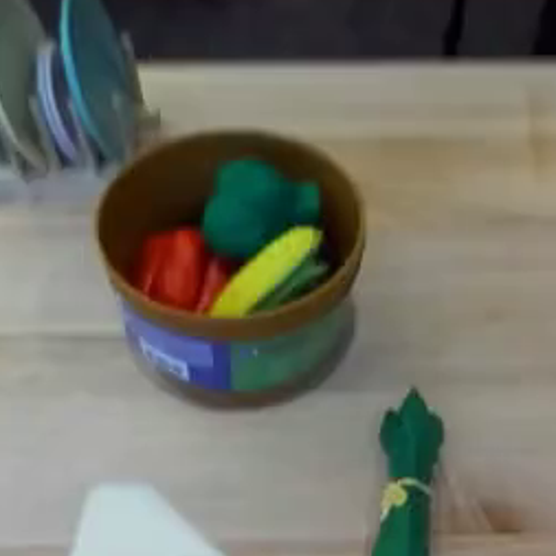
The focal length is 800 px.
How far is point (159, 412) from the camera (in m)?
0.460
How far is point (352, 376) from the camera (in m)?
0.475
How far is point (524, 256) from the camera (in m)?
0.529
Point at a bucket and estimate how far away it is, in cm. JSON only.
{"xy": [234, 361], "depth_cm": 40.7}
